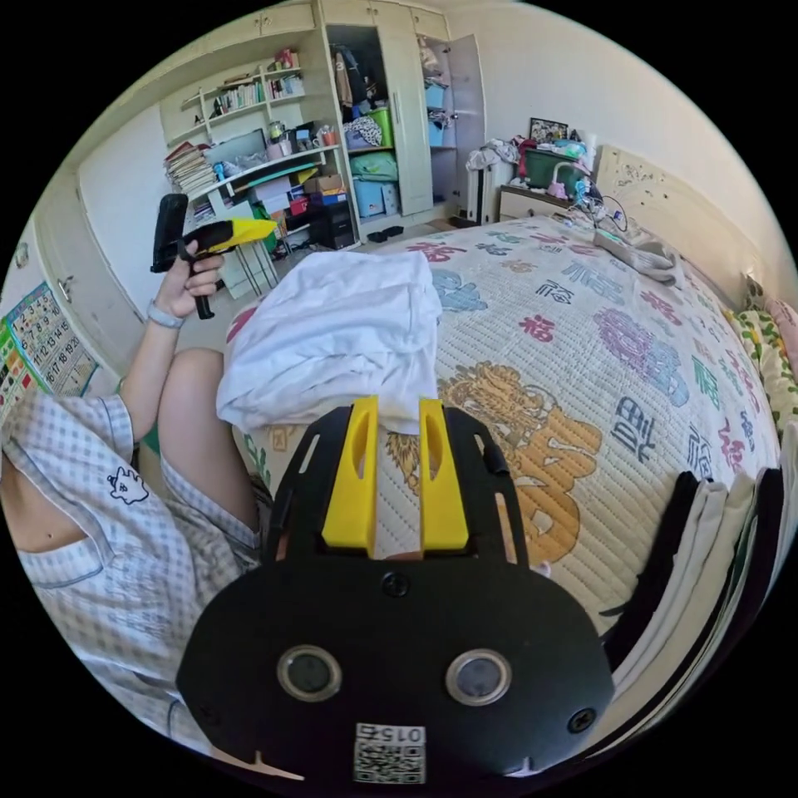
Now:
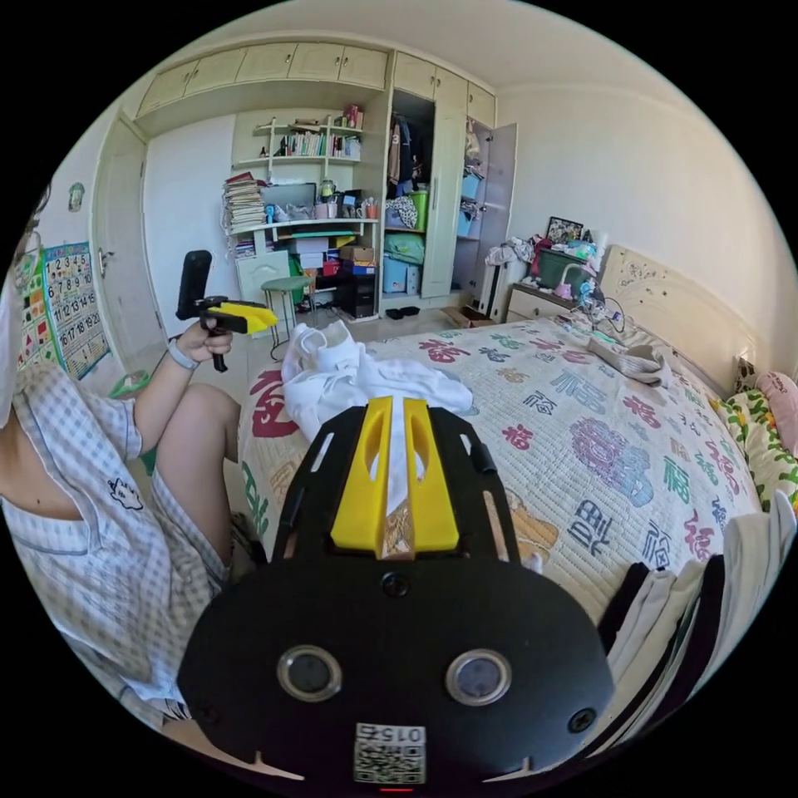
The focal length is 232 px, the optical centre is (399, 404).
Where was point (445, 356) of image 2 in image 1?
[438, 255]
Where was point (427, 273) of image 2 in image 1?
[405, 188]
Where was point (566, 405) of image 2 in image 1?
[584, 295]
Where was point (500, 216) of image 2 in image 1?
[475, 121]
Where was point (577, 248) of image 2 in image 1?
[565, 147]
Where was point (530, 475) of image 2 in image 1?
[560, 370]
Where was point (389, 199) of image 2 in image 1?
[346, 122]
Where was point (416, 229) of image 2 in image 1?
[383, 145]
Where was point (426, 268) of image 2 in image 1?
[403, 183]
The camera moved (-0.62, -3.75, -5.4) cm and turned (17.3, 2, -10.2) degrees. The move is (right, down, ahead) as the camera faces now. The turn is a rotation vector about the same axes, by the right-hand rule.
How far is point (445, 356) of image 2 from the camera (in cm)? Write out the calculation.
Same point in image 1: (438, 255)
Lens distortion: too large to triangulate
Depth ≈ 58.7 cm
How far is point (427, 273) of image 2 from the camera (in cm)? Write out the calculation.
Same point in image 1: (405, 188)
Lens distortion: too large to triangulate
Depth ≈ 241.7 cm
